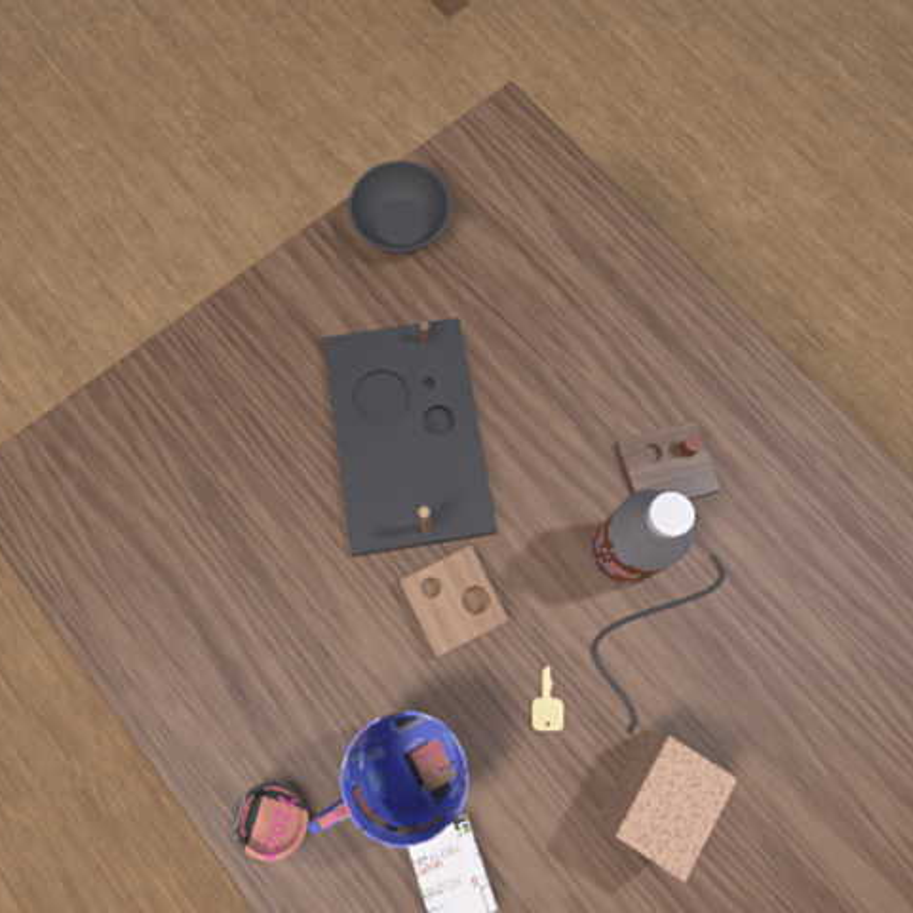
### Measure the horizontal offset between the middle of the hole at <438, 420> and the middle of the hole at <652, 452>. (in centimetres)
19.5 cm

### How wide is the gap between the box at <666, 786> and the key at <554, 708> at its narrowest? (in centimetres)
6.0 cm

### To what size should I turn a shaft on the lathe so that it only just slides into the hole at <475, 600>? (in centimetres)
2.4 cm

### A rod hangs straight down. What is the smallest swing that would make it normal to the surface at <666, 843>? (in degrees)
0 degrees

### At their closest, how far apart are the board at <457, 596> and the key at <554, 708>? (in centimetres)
4.9 cm

